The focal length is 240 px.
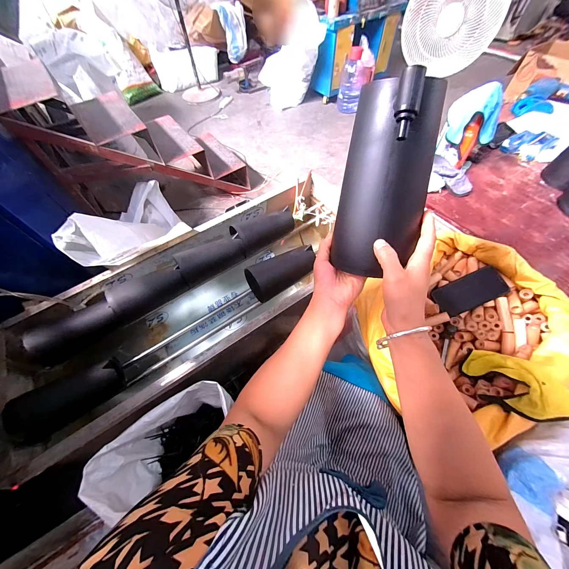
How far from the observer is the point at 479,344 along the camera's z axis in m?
0.57

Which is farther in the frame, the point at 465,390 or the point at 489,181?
the point at 489,181

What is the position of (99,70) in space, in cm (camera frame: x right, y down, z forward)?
(-142.2, -164.7, 185.9)

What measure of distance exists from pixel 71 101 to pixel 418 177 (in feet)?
7.25

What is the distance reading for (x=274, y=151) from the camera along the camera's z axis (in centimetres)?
215.0

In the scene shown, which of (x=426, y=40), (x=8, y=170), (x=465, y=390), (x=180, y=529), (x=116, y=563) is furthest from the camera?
(x=426, y=40)

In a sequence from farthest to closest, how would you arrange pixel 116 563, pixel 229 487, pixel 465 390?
pixel 465 390, pixel 229 487, pixel 116 563

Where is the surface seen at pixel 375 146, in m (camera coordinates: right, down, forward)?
(0.118, -0.179, 0.313)

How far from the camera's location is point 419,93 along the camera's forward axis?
0.24 m

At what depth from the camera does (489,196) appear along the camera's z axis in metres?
0.74

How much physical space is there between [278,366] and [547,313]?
24.03 inches

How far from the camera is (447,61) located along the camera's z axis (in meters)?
1.01

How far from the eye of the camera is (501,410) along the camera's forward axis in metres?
0.46

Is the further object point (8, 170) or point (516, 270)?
point (8, 170)

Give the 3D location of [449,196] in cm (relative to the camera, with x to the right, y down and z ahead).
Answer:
(51.3, -27.3, 75.3)

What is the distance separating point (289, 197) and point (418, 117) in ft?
2.62

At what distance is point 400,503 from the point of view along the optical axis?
0.44m

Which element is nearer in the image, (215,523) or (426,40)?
(215,523)

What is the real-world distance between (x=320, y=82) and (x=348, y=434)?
9.294ft

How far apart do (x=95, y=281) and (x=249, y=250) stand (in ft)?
1.82

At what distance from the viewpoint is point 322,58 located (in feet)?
7.01

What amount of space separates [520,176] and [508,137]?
0.645 feet

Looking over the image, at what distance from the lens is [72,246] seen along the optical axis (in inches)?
33.13
